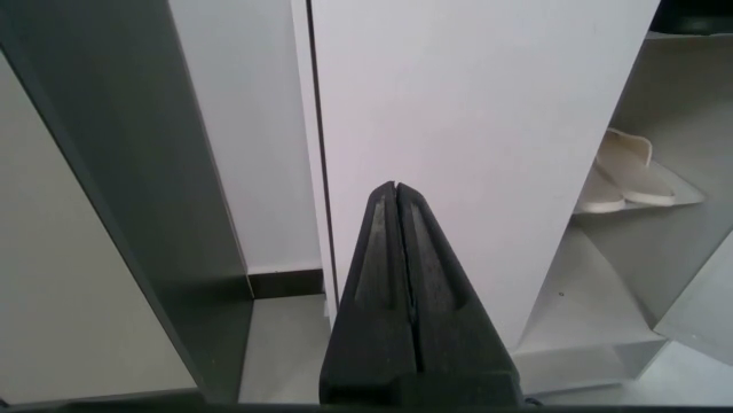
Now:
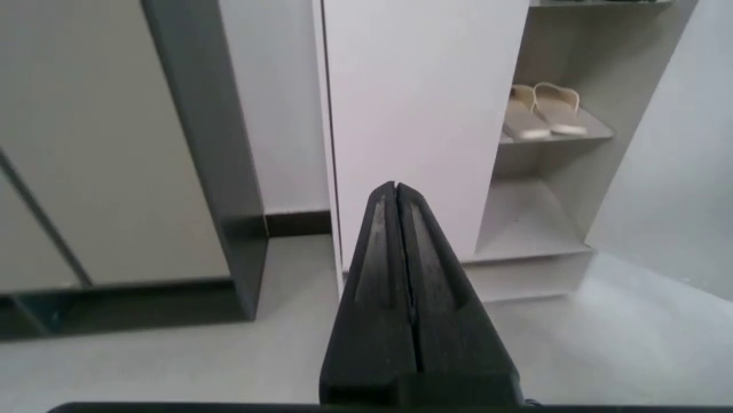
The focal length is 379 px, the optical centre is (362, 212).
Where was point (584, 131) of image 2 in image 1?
[671, 201]
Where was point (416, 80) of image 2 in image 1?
[457, 155]
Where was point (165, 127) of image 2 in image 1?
[77, 228]
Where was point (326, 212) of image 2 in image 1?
[319, 270]
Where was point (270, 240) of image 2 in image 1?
[256, 302]
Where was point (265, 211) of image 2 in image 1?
[248, 271]
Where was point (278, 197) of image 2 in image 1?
[264, 255]
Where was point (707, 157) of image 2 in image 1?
out of view
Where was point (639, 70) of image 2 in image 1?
out of view
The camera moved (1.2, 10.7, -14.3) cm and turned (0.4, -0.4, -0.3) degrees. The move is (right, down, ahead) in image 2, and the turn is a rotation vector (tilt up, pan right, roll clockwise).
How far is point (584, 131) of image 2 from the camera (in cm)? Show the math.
Same point in image 1: (671, 201)
Lens distortion: small
Corrected for the turn = (671, 201) rotated by (-0.4, 0.4, 0.3) degrees = (675, 205)
Disparity in x = 675 - 584 = 91 px
Pixels from centre = 675 - 362 = 313 px
Depth = (focal length · move right - pixels from centre · move ahead) / disparity = (379 · 1.2 - 313 · (-14.3)) / 91 = (454.8 - (-4475.9)) / 91 = 4930.7 / 91 = 54.2 cm
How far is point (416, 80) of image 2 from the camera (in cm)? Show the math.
Same point in image 1: (457, 155)
Lens distortion: small
Corrected for the turn = (457, 155) rotated by (-0.4, 0.4, 0.3) degrees = (460, 158)
Disparity in y = 158 - 80 = 78 px
Pixels from centre = 158 - 212 = -54 px
Depth = (focal length · move down - pixels from centre · move ahead) / disparity = (379 · 10.7 - (-54) · (-14.3)) / 78 = (4055.3 - 772.2) / 78 = 3283.1 / 78 = 42.1 cm
